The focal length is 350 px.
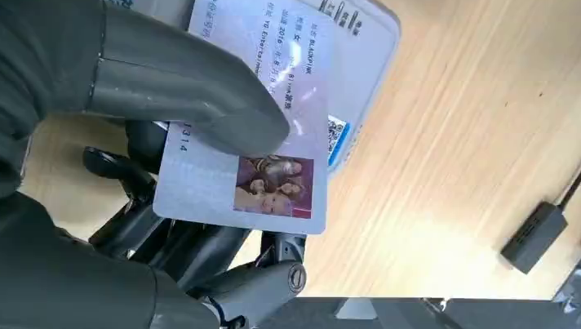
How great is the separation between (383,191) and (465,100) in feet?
0.288

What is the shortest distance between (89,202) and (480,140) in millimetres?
275

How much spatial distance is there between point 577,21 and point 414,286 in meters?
0.250

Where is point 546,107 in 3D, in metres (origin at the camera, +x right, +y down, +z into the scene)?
(0.218, -0.049, 0.308)

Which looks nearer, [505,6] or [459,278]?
[505,6]

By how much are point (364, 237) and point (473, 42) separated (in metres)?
0.152

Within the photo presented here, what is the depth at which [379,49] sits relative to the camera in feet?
0.582

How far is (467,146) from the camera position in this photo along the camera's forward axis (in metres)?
0.279

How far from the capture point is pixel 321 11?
0.152 m

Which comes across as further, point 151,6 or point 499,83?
point 499,83

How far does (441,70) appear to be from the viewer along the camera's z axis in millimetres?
233

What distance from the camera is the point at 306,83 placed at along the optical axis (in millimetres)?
139

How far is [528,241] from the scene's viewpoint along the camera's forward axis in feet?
1.214

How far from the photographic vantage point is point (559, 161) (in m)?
0.359

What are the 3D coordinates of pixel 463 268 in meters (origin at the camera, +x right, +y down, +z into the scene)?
(0.168, 0.101, 0.351)

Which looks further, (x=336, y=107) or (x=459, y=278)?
(x=459, y=278)

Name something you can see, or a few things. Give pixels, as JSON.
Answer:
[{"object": "card", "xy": [210, 180]}, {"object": "sensor", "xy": [338, 37]}]

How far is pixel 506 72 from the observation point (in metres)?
0.264
